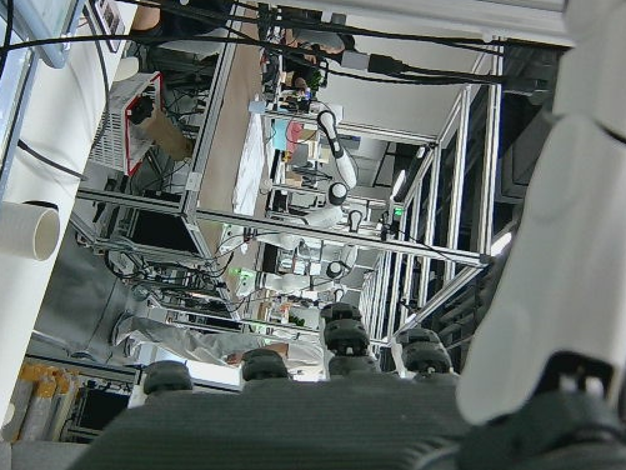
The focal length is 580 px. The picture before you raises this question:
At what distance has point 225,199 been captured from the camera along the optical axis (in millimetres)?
2760

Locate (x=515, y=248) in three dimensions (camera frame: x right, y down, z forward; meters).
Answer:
(0.034, 0.002, 0.099)

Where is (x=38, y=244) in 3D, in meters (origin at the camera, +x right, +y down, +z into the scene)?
(-0.433, 0.015, 0.899)

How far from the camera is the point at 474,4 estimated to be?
50.1cm

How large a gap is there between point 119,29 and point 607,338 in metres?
1.327

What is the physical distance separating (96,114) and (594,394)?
1.257 meters

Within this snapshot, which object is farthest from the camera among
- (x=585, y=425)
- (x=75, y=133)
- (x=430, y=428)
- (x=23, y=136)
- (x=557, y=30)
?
(x=75, y=133)

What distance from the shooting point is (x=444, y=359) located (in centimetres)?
22.3

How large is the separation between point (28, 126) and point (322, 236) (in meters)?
1.384

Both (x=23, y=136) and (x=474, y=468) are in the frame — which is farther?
(x=23, y=136)

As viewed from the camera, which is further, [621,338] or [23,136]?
[23,136]

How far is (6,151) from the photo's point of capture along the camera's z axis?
854mm

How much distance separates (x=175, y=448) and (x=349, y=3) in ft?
1.557

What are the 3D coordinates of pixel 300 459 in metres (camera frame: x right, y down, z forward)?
(-0.002, 0.037, 0.097)

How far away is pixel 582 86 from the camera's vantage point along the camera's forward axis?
0.097 meters

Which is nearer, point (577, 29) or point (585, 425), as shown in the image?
point (585, 425)

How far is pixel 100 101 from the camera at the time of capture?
1.214 m

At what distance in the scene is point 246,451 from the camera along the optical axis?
9.9cm

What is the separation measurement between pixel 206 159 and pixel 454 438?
7.295 feet

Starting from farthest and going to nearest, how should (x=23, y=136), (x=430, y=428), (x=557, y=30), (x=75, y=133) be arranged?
(x=75, y=133) → (x=23, y=136) → (x=557, y=30) → (x=430, y=428)

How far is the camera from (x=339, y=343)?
212mm

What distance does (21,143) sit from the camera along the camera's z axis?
909 mm

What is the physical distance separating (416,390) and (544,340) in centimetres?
4.2
